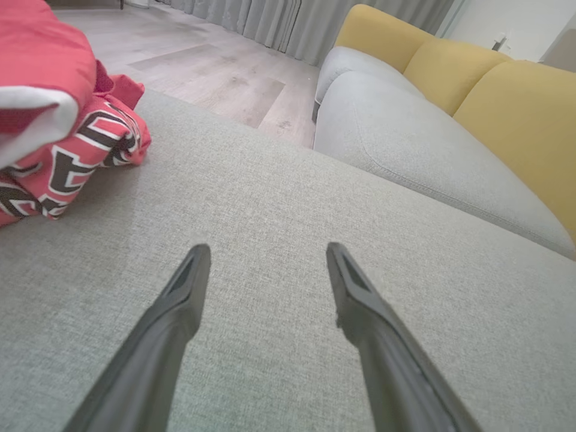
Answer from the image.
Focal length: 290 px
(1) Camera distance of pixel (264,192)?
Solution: approximately 25.7 cm
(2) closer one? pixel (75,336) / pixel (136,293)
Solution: pixel (75,336)
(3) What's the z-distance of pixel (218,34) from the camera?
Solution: approximately 283.1 cm
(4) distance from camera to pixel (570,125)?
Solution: approximately 86.2 cm
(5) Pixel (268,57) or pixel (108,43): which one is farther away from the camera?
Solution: pixel (268,57)
